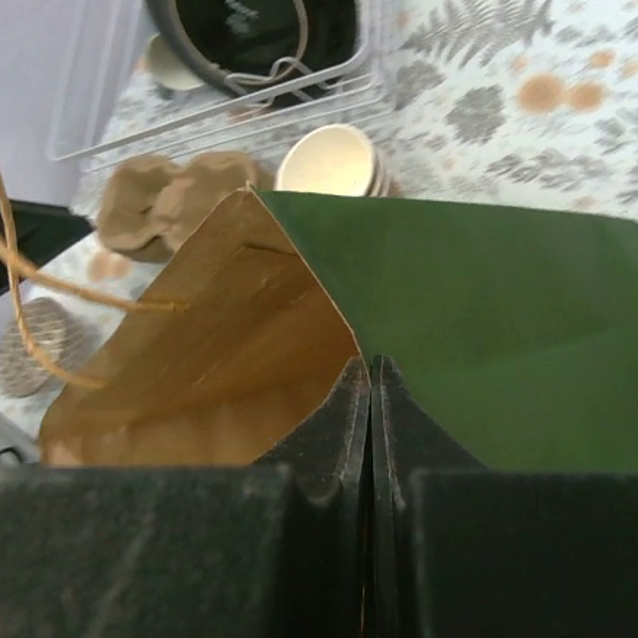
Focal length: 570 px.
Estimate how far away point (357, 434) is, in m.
0.092
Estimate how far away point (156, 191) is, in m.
0.638
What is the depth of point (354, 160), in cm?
44.0
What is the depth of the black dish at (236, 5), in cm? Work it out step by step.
True size ≈ 20.6 cm
Edge pixels: (153, 16), (356, 16)
Apparent size = 356 − 153 = 203 px
Distance = focal length × true size ÷ apparent size = 570 × 20.6 ÷ 203 = 57.8 cm
